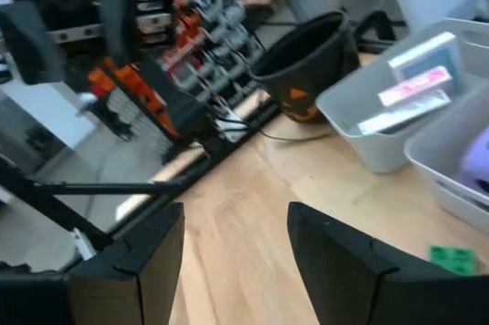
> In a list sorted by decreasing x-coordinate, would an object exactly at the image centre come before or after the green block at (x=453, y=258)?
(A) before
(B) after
(B)
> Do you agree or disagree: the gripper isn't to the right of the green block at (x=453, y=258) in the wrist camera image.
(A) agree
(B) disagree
(A)
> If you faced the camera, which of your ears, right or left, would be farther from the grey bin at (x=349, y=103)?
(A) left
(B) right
(B)
